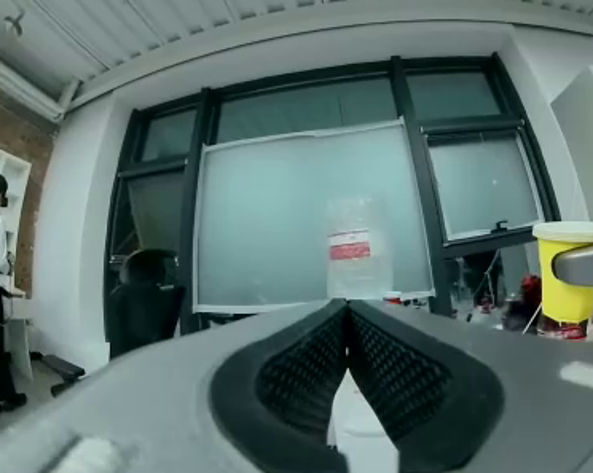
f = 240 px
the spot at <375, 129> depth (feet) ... 5.0
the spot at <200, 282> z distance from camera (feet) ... 5.8
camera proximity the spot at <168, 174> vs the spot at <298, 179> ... spot at <298, 179>
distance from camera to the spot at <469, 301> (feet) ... 5.3
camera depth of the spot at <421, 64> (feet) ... 4.8
